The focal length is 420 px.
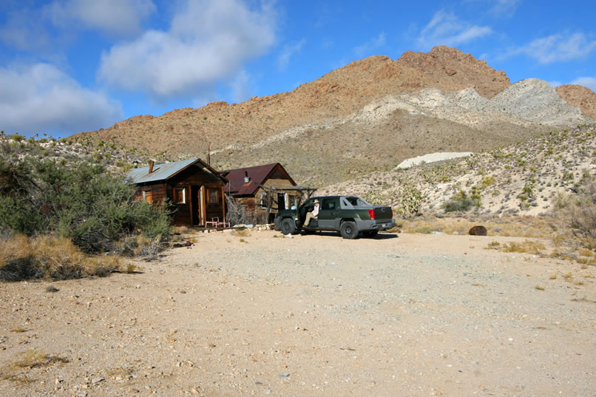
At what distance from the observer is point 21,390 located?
3697 mm

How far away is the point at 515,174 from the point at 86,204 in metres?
30.6

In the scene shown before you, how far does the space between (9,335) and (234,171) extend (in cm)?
2579

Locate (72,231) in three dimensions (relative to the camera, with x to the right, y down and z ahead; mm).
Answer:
(-6133, 883, 11508)

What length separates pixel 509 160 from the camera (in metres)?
36.2

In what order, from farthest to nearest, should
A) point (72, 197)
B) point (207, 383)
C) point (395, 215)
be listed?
point (395, 215), point (72, 197), point (207, 383)

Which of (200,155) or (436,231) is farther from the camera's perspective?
(200,155)

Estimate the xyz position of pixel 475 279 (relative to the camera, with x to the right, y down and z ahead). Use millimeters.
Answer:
(3956, 1817, 9469)

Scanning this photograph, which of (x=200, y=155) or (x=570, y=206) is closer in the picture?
(x=570, y=206)

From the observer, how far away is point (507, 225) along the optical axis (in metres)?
20.7

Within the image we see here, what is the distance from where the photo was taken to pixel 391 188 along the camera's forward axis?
41406 millimetres

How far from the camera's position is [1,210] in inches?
428

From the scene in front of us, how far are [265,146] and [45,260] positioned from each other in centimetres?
7083

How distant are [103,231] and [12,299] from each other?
616cm

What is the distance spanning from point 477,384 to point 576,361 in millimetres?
1451

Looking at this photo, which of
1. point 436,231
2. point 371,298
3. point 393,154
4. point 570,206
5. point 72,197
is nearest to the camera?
point 371,298

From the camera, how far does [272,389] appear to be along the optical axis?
13.5ft

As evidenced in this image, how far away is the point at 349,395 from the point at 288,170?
58986 mm

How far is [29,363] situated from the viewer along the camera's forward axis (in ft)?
13.9

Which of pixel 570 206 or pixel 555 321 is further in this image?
pixel 570 206

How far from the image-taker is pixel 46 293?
7086 millimetres

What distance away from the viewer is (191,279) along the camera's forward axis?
938cm

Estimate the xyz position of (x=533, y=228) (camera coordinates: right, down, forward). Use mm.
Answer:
(10800, 1356, 19438)
